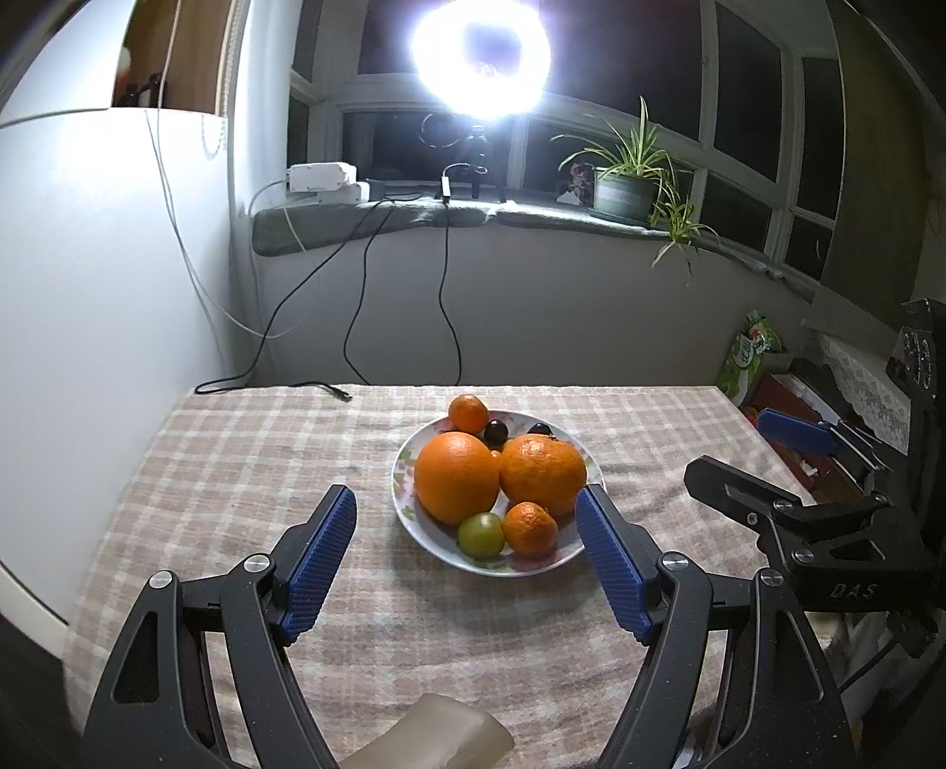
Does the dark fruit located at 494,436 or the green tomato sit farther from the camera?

The dark fruit.

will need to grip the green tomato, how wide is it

3.1 centimeters.

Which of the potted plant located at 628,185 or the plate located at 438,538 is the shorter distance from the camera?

The plate.

